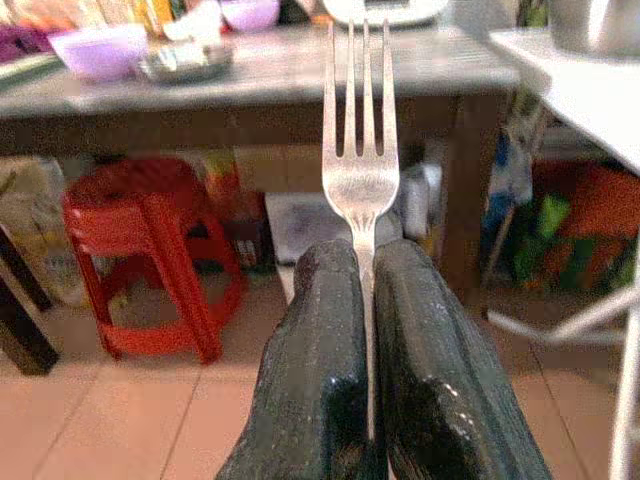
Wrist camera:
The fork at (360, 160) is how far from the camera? 12.3 cm.
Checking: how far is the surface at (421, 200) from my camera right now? 106.8 cm.
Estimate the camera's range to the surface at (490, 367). 6.1 cm.
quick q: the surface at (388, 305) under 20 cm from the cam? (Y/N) Y.
